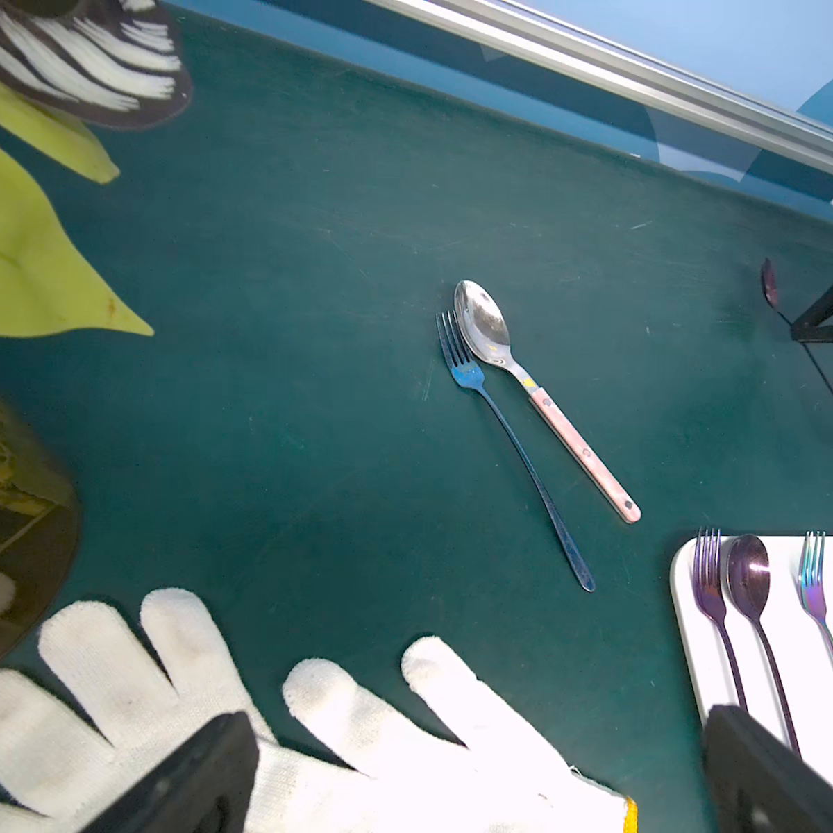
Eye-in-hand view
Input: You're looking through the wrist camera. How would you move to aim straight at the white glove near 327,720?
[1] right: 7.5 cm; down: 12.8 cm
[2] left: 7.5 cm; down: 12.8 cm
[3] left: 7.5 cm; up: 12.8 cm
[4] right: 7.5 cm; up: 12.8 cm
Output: 2
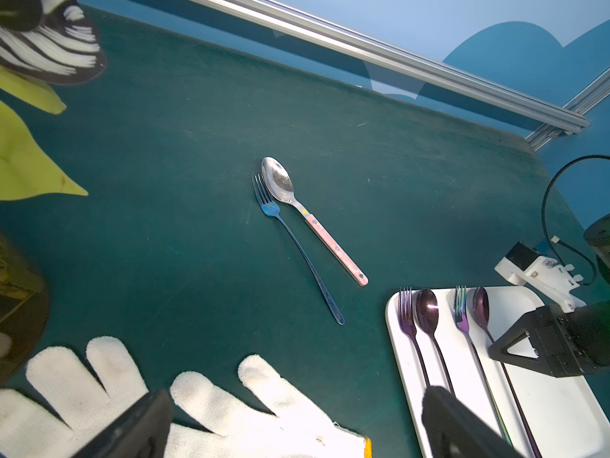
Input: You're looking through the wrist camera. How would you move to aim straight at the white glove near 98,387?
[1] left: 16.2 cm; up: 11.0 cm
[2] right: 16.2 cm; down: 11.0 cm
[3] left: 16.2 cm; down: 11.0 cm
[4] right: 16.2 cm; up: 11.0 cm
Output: 3
